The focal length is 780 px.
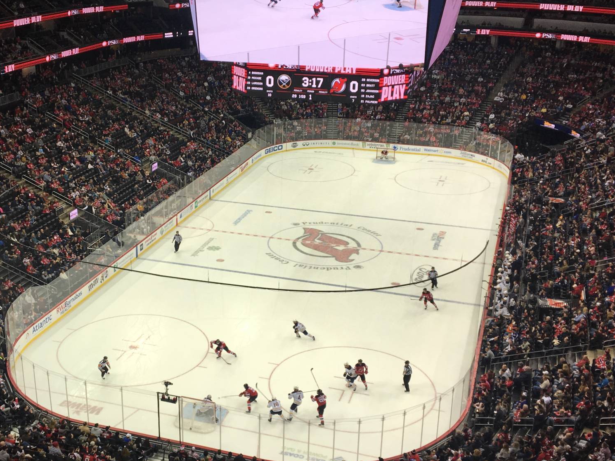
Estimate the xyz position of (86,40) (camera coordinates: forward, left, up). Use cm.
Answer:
(4387, 1255, 1082)

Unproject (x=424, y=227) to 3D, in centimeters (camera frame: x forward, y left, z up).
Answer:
(3518, -513, 11)

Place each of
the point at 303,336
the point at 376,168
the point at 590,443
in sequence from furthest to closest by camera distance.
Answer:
the point at 376,168
the point at 303,336
the point at 590,443

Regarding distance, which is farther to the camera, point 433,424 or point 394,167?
point 394,167

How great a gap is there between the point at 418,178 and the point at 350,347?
18.9 m

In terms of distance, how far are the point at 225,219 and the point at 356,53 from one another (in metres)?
9.33

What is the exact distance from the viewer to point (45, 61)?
40.1 m

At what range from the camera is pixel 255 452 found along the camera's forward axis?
18845mm

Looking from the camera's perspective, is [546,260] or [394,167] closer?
[546,260]

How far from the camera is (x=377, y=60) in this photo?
3452cm

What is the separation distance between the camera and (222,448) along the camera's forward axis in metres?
18.8

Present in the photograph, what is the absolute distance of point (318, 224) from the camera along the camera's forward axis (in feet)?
116

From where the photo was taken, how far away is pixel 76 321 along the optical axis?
2578 cm

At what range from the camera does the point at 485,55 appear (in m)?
53.0

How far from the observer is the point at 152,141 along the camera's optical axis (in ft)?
131

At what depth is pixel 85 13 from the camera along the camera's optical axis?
44338mm

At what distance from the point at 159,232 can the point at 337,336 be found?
1081cm

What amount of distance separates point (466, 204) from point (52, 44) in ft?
76.9

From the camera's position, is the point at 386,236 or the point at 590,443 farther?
the point at 386,236

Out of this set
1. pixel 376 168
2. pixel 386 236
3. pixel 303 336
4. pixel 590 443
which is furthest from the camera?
pixel 376 168

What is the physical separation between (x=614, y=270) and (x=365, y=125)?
23199 mm

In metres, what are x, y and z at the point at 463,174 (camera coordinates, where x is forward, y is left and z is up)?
(42.63, -8.25, 2.98)

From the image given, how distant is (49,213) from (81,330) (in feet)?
22.9
